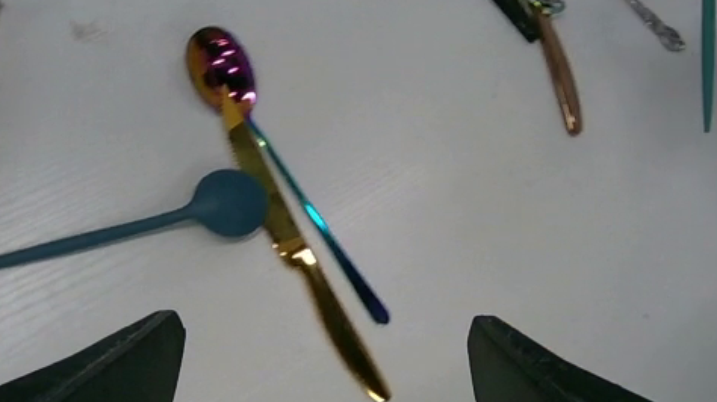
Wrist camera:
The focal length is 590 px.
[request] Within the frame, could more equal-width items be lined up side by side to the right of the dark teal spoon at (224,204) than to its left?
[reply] yes
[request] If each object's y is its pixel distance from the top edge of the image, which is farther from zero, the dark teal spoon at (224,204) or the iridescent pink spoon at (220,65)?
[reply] the dark teal spoon
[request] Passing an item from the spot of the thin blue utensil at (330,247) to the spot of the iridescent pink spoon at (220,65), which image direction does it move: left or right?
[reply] left
